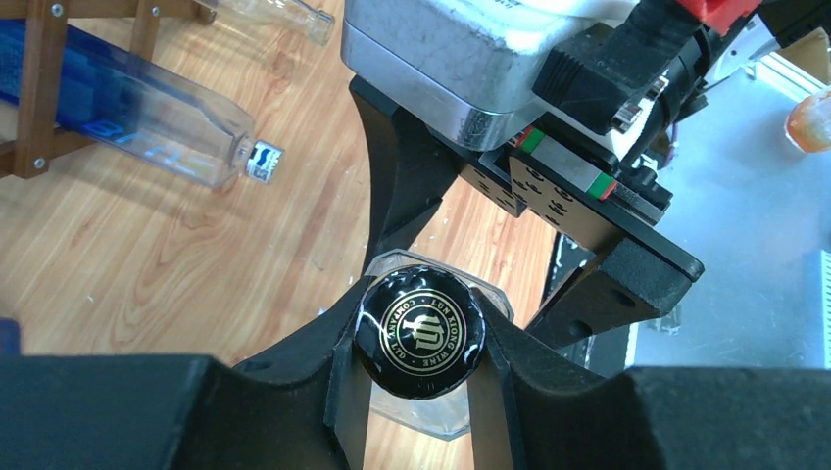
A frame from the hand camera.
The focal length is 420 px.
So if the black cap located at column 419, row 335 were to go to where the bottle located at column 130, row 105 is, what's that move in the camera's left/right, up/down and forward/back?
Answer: 22.4 centimeters left, 12.5 centimeters up and 22.3 centimeters forward
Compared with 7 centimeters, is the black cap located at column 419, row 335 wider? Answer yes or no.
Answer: No
